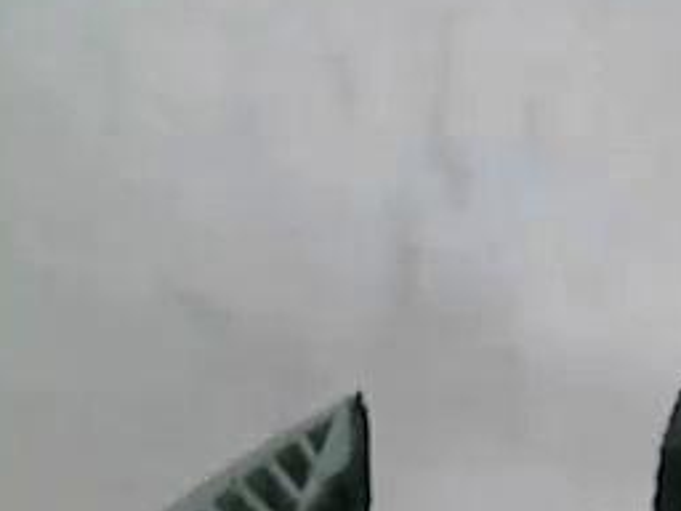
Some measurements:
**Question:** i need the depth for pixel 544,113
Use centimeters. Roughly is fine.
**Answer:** 15 cm

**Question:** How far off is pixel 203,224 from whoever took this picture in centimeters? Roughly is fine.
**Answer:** 16 cm

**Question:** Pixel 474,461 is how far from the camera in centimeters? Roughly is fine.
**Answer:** 16 cm

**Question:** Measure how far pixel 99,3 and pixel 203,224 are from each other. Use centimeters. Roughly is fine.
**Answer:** 3 cm

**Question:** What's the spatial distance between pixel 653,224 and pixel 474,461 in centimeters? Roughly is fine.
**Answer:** 4 cm

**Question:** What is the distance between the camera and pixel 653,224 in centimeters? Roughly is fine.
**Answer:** 15 cm

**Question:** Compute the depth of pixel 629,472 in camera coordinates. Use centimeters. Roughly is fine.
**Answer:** 15 cm

